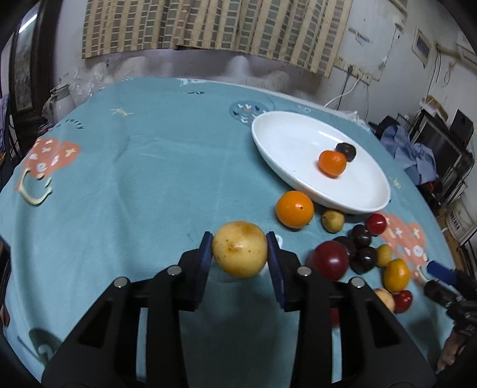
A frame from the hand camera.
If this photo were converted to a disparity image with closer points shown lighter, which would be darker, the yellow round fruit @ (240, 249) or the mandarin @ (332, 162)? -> the mandarin
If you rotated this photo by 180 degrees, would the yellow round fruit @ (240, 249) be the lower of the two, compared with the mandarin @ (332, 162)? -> no
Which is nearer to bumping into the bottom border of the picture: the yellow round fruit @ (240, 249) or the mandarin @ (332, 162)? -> the yellow round fruit
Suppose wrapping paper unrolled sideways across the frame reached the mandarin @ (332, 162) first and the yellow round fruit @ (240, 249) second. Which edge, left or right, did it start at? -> right
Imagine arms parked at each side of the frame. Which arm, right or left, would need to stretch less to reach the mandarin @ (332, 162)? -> right
